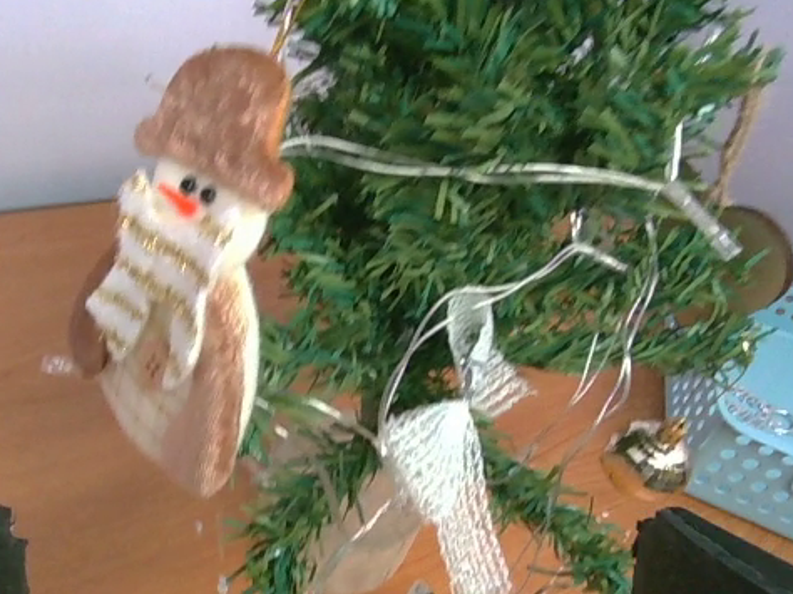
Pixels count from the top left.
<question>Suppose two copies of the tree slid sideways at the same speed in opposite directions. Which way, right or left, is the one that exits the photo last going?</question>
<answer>left</answer>
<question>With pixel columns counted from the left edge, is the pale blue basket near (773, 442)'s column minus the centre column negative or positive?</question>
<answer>positive</answer>
